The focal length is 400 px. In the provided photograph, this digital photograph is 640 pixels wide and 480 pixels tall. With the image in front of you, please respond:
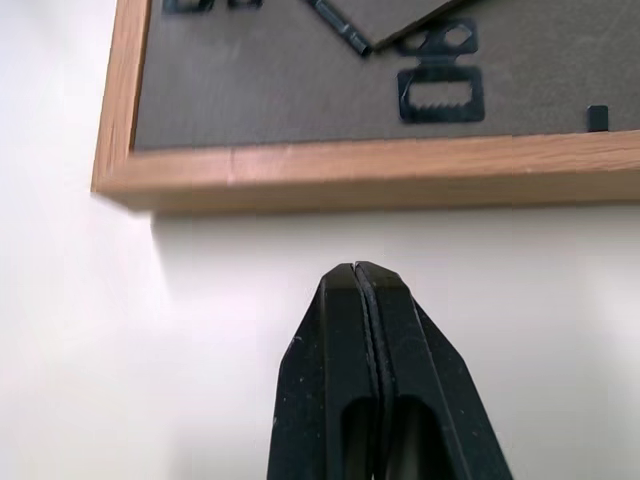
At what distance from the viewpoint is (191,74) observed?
0.110m

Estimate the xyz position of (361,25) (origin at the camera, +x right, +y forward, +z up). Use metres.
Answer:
(0.013, 0.112, 0.061)

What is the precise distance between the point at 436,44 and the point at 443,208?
0.047 m

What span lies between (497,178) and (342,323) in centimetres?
5.9

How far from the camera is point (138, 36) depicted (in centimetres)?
11.3

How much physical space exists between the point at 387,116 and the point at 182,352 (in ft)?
0.289

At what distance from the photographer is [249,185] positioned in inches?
4.01

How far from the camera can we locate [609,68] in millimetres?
104

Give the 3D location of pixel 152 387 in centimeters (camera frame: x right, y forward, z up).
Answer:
(-4.7, 11.3, -4.3)

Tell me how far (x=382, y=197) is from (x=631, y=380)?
0.083 m

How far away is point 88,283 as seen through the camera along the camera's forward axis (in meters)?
0.124

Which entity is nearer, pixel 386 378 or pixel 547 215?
pixel 386 378

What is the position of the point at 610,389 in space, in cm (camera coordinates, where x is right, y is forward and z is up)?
(7.9, 10.4, -4.0)

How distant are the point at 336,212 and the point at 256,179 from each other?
3.2 cm

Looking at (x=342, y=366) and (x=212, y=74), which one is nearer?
(x=342, y=366)

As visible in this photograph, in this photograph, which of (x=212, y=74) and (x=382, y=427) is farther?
(x=212, y=74)

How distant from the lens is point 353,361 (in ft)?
0.201

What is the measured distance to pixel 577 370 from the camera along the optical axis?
4.15 inches

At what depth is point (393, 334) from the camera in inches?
2.57

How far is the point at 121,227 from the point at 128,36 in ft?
0.190

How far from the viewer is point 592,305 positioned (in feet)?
0.361
